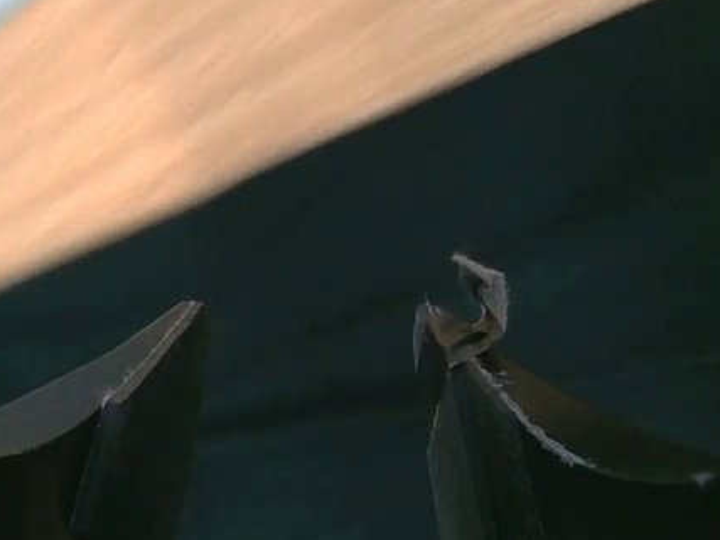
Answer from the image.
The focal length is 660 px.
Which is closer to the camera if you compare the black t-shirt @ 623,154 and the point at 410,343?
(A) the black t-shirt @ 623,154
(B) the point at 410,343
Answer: A
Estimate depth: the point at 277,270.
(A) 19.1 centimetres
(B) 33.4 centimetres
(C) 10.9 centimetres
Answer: B
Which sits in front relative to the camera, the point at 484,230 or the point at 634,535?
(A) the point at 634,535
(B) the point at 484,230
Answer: A
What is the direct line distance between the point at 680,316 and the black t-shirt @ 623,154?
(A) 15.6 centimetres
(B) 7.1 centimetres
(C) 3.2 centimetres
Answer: B
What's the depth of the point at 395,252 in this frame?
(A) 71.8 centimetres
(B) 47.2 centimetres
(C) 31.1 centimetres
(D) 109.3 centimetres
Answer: C
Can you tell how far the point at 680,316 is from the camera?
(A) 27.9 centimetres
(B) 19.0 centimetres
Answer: A
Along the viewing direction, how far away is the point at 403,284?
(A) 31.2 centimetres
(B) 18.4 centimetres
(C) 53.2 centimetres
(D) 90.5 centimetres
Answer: A
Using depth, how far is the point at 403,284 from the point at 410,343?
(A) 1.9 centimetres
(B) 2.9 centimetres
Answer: B
